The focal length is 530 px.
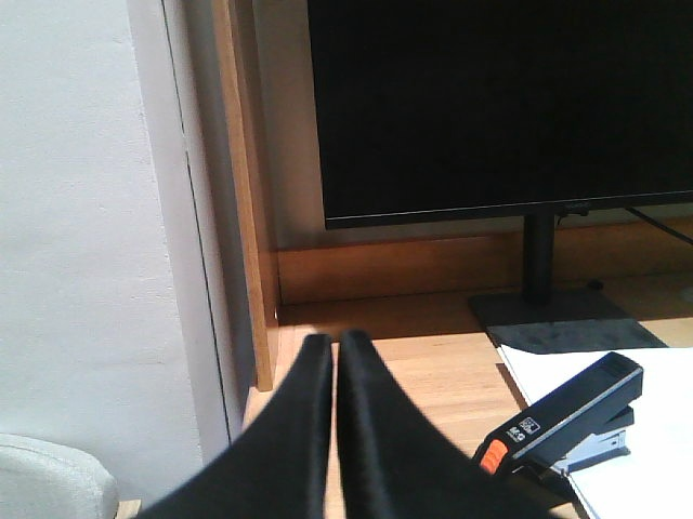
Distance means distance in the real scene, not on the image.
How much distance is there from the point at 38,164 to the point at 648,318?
2.132 feet

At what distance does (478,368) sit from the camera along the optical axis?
1.729ft

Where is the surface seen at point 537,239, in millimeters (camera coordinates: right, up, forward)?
(242, -2, 646)

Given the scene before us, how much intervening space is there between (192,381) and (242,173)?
22.1 centimetres

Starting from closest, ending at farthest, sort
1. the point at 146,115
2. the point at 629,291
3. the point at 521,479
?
the point at 521,479 < the point at 146,115 < the point at 629,291

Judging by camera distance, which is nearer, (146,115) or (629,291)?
(146,115)

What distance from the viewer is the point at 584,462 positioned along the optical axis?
0.39 metres

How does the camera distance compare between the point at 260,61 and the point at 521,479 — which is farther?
the point at 260,61

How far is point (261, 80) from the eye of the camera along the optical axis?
680 millimetres

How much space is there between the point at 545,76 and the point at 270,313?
1.206ft

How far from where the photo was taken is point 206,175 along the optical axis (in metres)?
0.63

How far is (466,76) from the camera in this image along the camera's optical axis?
1.706 ft

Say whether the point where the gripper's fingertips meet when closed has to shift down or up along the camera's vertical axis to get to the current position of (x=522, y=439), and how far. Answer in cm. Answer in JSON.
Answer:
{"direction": "down", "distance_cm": 10.4}

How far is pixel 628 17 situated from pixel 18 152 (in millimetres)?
564

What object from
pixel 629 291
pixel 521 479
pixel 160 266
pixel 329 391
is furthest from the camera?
pixel 629 291

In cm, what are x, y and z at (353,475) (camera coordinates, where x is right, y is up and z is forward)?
(0.3, -3.5, 8.0)

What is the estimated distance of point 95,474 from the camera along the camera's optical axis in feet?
1.77

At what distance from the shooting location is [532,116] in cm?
53.1

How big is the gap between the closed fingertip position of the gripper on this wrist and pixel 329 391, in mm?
29

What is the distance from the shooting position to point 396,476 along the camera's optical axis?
67mm

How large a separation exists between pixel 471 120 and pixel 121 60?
1.060 feet

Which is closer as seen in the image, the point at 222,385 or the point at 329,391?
the point at 329,391

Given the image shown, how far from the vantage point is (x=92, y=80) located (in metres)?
0.45

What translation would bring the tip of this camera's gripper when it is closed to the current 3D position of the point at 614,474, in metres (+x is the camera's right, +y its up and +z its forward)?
(0.197, -0.137, 0.263)

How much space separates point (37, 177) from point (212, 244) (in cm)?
20.7

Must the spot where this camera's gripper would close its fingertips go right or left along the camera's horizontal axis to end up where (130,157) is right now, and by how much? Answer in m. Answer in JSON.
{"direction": "left", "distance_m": 0.179}

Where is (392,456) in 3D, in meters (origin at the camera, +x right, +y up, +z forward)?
(0.008, -0.029, 0.071)
